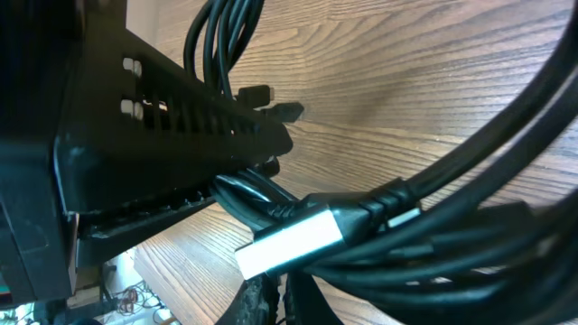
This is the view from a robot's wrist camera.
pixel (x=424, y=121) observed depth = 278 mm.
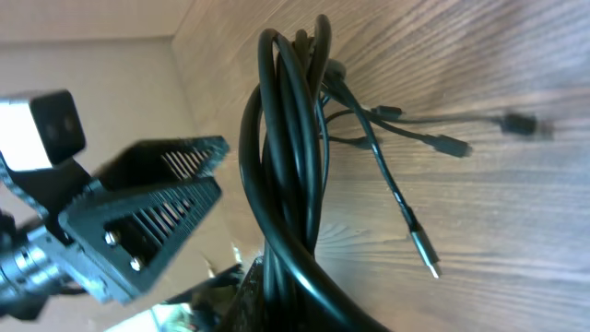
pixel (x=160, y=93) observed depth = 935 mm.
